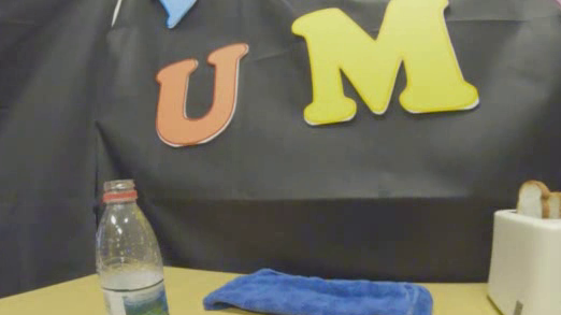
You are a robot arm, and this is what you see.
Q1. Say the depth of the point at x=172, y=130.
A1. From the lens, the point at x=172, y=130 is about 94.4 centimeters away.

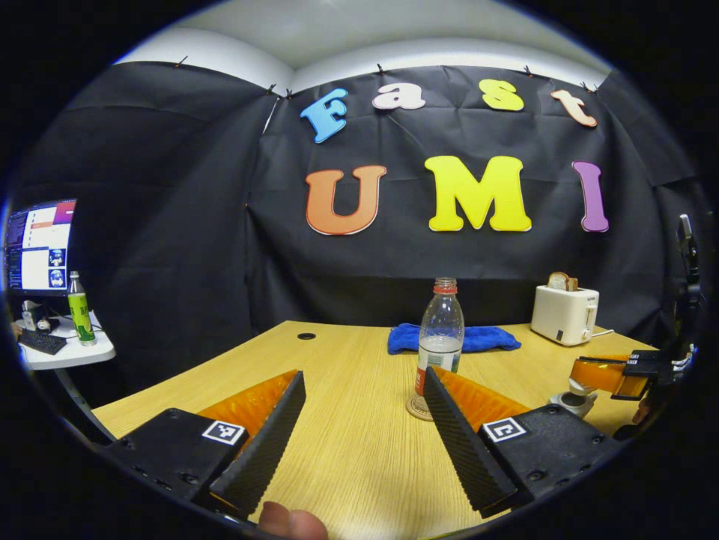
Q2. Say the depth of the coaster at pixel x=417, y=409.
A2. From the lens, the coaster at pixel x=417, y=409 is about 26.8 centimeters away.

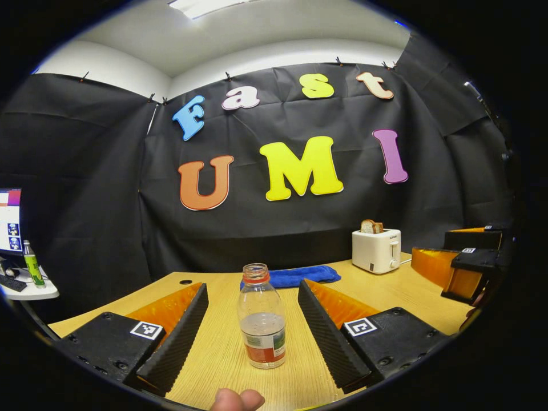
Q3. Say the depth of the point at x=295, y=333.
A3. From the lens, the point at x=295, y=333 is about 26.8 centimeters away.

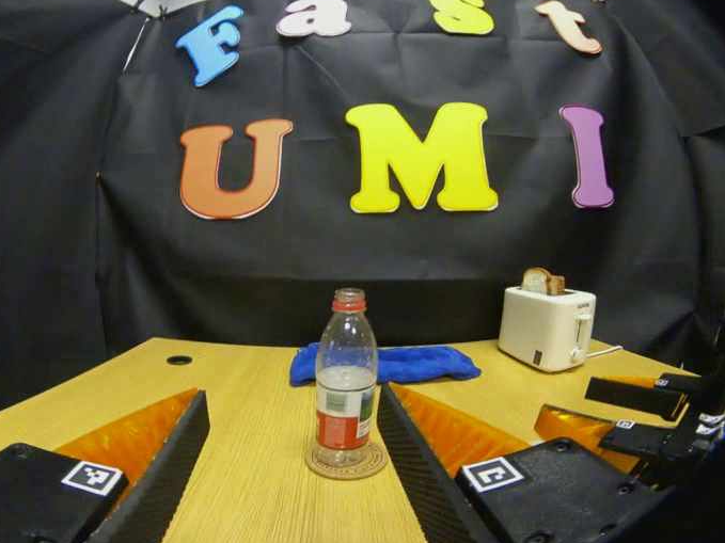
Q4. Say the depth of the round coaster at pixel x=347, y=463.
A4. From the lens, the round coaster at pixel x=347, y=463 is about 29.2 centimeters away.

